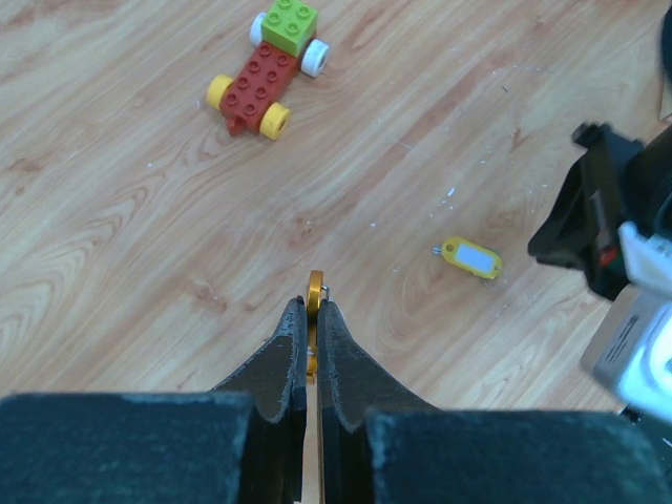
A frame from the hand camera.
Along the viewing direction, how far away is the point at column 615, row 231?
About 200 millimeters.
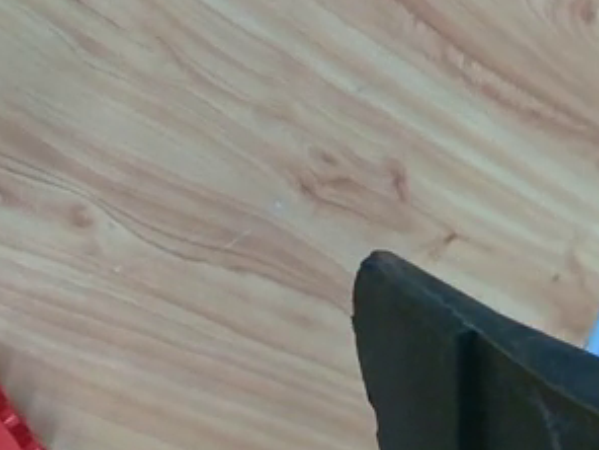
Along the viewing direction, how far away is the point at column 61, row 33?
About 299 millimeters.
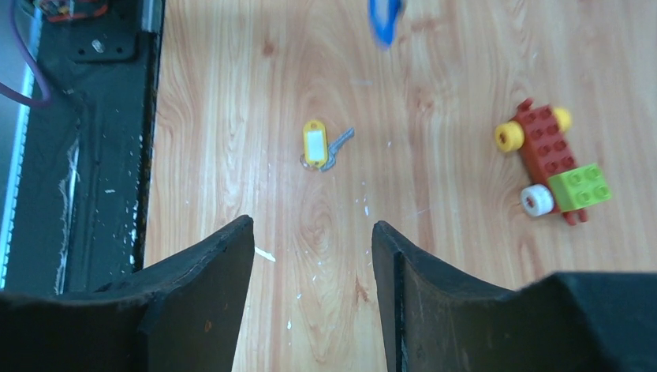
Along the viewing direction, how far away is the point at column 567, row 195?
About 281 millimeters.
